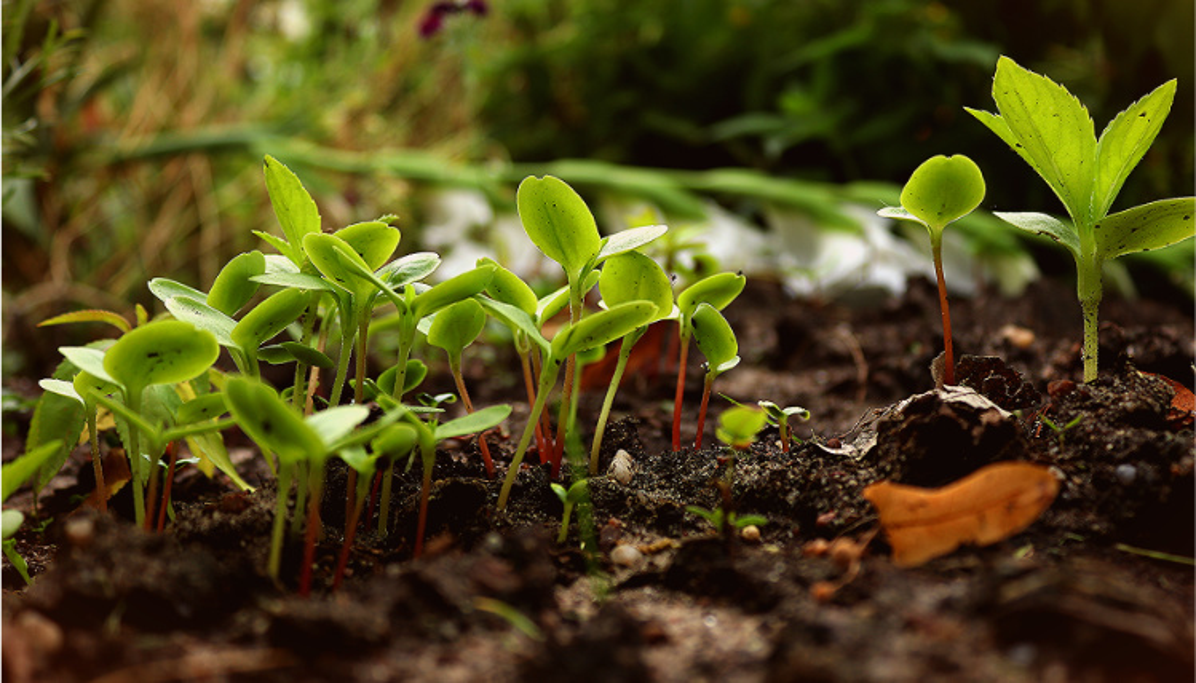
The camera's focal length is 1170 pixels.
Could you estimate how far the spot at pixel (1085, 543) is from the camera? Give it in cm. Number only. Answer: 23.4
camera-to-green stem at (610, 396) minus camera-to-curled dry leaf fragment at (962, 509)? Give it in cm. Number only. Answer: 5.8
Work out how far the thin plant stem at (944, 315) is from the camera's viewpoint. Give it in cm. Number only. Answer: 27.2
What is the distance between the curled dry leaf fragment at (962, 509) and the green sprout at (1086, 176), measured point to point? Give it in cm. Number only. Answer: 8.8
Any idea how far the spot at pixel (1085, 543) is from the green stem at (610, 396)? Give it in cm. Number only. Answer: 10.6
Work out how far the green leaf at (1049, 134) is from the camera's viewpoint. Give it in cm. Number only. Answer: 25.3
